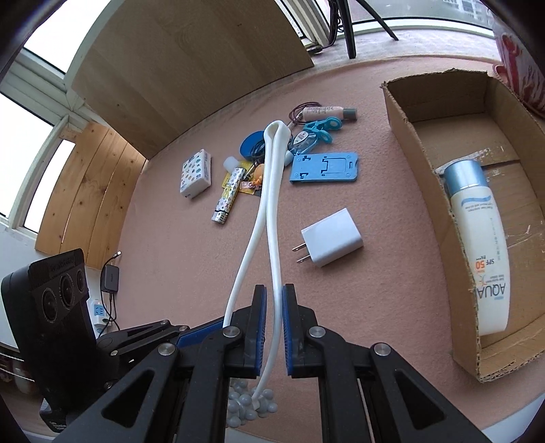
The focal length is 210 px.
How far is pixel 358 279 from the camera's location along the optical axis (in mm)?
170

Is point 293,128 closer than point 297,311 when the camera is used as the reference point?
No

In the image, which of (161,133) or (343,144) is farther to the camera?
(161,133)

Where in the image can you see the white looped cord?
[272, 190]

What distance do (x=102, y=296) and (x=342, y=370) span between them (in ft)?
1.93

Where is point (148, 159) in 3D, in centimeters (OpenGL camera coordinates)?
(-40.1, 24.4, -55.2)

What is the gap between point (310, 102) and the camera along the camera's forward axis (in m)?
0.27

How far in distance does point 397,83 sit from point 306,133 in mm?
126

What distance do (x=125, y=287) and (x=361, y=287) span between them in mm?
472

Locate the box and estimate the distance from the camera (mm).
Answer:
[426, 190], 140 mm

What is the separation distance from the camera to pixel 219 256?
10.21 inches

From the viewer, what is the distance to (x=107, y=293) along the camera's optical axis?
41.6cm

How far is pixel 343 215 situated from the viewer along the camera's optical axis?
6.78 inches

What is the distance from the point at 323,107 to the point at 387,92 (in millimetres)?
109

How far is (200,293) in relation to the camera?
25.7 cm

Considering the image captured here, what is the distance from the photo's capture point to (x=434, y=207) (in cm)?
12.6

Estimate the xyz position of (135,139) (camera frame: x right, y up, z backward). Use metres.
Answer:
(-0.411, 0.286, -0.476)

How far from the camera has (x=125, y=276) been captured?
0.39m
